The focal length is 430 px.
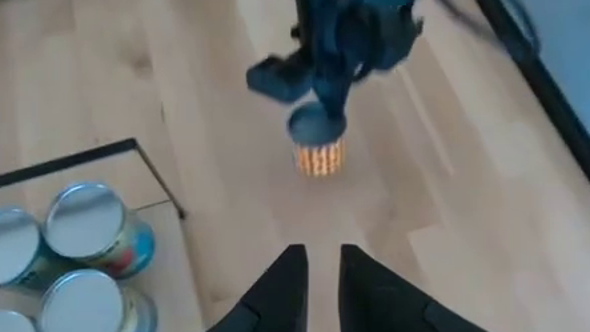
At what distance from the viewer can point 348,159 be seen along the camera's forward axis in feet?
1.787

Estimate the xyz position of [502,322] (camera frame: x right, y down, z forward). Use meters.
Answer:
(0.227, 0.170, 0.463)

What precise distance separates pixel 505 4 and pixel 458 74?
134 millimetres

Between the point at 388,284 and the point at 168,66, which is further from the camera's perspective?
the point at 168,66

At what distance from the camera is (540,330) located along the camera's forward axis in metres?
0.460

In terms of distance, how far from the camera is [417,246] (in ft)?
1.635

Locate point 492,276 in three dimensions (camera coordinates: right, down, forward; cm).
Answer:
(22.3, 12.5, 48.4)

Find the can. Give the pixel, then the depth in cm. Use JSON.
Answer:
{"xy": [318, 156], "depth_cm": 49.0}

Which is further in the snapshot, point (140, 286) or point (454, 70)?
point (454, 70)

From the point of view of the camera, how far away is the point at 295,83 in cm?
37.4

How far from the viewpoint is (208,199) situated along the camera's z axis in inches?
20.52

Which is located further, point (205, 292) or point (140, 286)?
point (205, 292)

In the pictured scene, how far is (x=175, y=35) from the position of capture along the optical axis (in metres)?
0.625

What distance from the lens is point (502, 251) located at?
0.497 metres

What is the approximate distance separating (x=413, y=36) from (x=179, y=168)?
315 mm

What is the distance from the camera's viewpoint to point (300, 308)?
70mm

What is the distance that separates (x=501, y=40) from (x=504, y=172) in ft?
0.672

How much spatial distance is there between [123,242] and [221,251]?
0.467 ft
